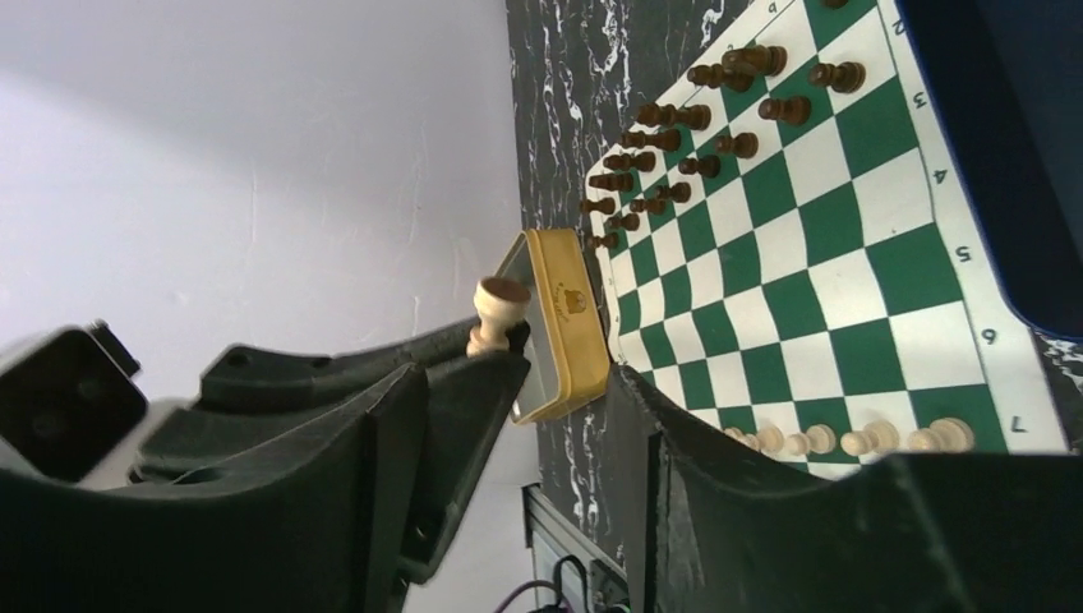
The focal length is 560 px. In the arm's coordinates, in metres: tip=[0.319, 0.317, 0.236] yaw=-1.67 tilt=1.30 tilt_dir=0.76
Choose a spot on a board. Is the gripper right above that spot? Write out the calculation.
Board: at (810, 312)
Spot straight below the gripper: (1014, 317)
Offset right in the image ~ -0.100 m
Offset up in the image ~ -0.016 m
Image right, in the arm's axes = (cos(yaw), sin(yaw)) = (cos(-1.67), sin(-1.67)) = (-0.099, -0.995)
Image up, in the arm's axes = (-sin(yaw), cos(yaw)) = (0.995, -0.099)
Move = offset right * image right + offset up * image up = -0.100 * (-0.099, -0.995) + (-0.016) * (0.995, -0.099) = (-0.006, 0.101) m
Goal = tip + move = (0.319, 0.317) + (-0.006, 0.101) = (0.313, 0.418) m
Length of the move = sqrt((-0.006)**2 + 0.101**2) = 0.101 m
Lined up (within 0.02 m)? 0.101 >= 0.02, so no
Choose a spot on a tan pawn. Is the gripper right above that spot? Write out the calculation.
Tan pawn: at (502, 296)
Spot straight below the gripper: (1014, 317)
Offset right in the image ~ -0.008 m
Offset up in the image ~ 0.020 m
Image right, in the arm's axes = (cos(yaw), sin(yaw)) = (cos(-1.67), sin(-1.67)) = (-0.099, -0.995)
Image up, in the arm's axes = (-sin(yaw), cos(yaw)) = (0.995, -0.099)
Move = offset right * image right + offset up * image up = -0.008 * (-0.099, -0.995) + 0.020 * (0.995, -0.099) = (0.021, 0.006) m
Goal = tip + move = (0.319, 0.317) + (0.021, 0.006) = (0.340, 0.323) m
Length of the move = sqrt(0.021**2 + 0.006**2) = 0.022 m
Lined up (within 0.02 m)? 0.022 >= 0.02, so no
